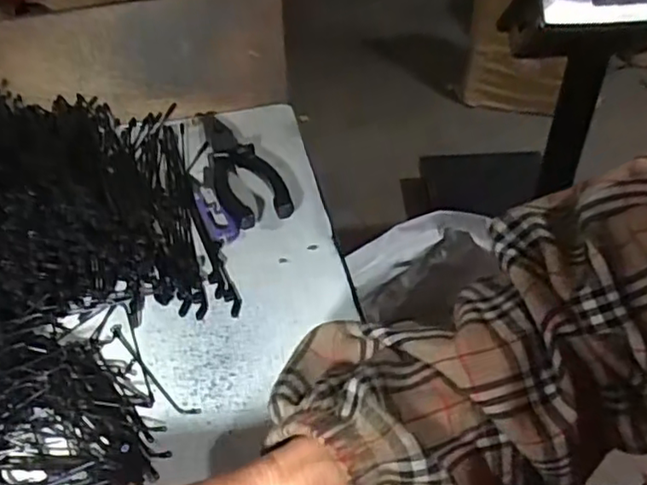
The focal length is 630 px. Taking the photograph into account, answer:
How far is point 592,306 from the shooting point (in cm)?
27.4

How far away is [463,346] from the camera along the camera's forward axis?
0.278 meters

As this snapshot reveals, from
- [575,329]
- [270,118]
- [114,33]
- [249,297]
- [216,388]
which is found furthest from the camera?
[270,118]

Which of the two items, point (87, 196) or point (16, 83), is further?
point (16, 83)

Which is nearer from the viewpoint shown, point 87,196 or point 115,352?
point 115,352

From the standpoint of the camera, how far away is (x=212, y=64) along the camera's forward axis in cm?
57.3

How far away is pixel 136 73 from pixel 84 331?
0.266 m

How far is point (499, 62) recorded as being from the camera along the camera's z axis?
6.339 feet

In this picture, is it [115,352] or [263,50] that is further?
[263,50]

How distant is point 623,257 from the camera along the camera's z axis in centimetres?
28.6

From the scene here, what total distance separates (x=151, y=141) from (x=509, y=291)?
14.34 inches

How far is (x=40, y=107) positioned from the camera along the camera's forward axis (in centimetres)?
56.3

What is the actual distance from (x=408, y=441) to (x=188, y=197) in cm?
29.8

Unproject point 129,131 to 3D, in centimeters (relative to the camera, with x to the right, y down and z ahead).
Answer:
(-17.6, -10.1, 55.9)

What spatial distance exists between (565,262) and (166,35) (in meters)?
0.394

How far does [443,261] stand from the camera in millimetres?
888

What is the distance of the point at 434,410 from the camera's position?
26.3 centimetres

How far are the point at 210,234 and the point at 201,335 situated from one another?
98 mm

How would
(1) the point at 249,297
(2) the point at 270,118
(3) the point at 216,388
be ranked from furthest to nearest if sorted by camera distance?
(2) the point at 270,118, (1) the point at 249,297, (3) the point at 216,388

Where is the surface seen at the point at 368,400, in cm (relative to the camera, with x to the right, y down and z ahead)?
(1.7, 6.2, 24.7)

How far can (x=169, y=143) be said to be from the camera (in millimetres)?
546

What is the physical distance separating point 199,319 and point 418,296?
571mm

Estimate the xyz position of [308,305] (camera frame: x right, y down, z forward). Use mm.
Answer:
(-10, 40, 397)
